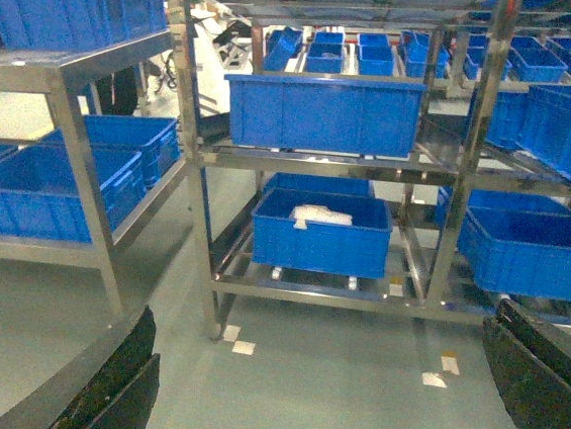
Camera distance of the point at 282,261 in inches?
50.2 inches
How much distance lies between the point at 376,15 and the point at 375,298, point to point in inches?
31.9 inches
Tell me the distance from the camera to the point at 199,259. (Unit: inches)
46.7 inches
